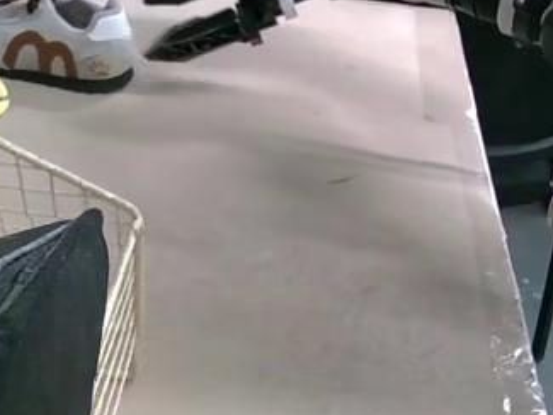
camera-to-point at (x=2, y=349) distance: 6.4 cm.
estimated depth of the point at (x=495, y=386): 35.4 cm.
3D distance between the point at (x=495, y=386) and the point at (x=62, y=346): 31.9 cm.
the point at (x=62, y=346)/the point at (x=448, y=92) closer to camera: The point at (x=62, y=346).
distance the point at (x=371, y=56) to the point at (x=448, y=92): 7.8 cm.
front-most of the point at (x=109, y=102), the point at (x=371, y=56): The point at (x=109, y=102).
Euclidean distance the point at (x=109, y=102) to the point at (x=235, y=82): 10.3 cm.
